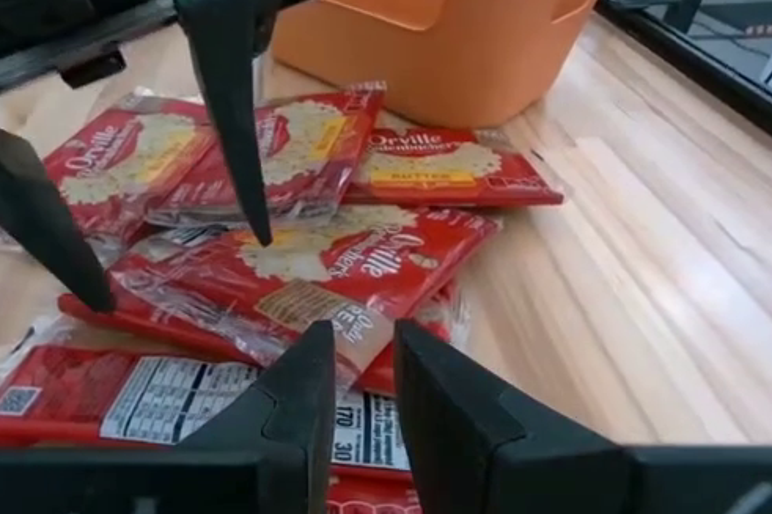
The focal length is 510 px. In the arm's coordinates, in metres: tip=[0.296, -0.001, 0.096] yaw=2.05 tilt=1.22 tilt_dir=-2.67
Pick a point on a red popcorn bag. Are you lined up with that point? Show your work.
Red popcorn bag: at (80, 396)
Where the gripper would land if it went straight down: (353, 477)
Error right in the image ≈ -0.092 m
Error up in the image ≈ 0.029 m
Image right, in the arm's axes = (cos(yaw), sin(yaw)) = (cos(2.05), sin(2.05)) = (-0.461, 0.887)
Image up, in the arm's axes = (-sin(yaw), cos(yaw)) = (-0.887, -0.461)
Move = error right × image right + error up × image up = -0.092 × (-0.461, 0.887) + 0.029 × (-0.887, -0.461) = (0.017, -0.095) m
Goal = tip + move = (0.296, -0.001) + (0.017, -0.095) = (0.313, -0.096) m
Length of the move = √(0.017² + (-0.095)²) = 0.097 m
Lined up (within 0.02 m)? 0.097 ≥ 0.02, so no
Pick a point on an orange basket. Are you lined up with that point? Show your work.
Orange basket: at (455, 30)
Where the gripper would land if it went straight down: (353, 477)
Error right in the image ≈ 0.076 m
Error up in the image ≈ 0.269 m
Image right, in the arm's axes = (cos(yaw), sin(yaw)) = (cos(2.05), sin(2.05)) = (-0.461, 0.887)
Image up, in the arm's axes = (-sin(yaw), cos(yaw)) = (-0.887, -0.461)
Move = error right × image right + error up × image up = 0.076 × (-0.461, 0.887) + 0.269 × (-0.887, -0.461) = (-0.274, -0.057) m
Goal = tip + move = (0.296, -0.001) + (-0.274, -0.057) = (0.022, -0.058) m
Length of the move = √((-0.274)² + (-0.057)²) = 0.280 m
Lined up (within 0.02 m)? 0.280 ≥ 0.02, so no
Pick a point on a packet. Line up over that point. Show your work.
Packet: at (430, 167)
Where the gripper would land if it went straight down: (353, 477)
Error right in the image ≈ 0.059 m
Error up in the image ≈ 0.204 m
Image right, in the arm's axes = (cos(yaw), sin(yaw)) = (cos(2.05), sin(2.05)) = (-0.461, 0.887)
Image up, in the arm's axes = (-sin(yaw), cos(yaw)) = (-0.887, -0.461)
Move = error right × image right + error up × image up = 0.059 × (-0.461, 0.887) + 0.204 × (-0.887, -0.461) = (-0.208, -0.042) m
Goal = tip + move = (0.296, -0.001) + (-0.208, -0.042) = (0.088, -0.043) m
Length of the move = √((-0.208)² + (-0.042)²) = 0.212 m
Lined up before moving (within 0.02 m)? 0.212 ≥ 0.02, so no
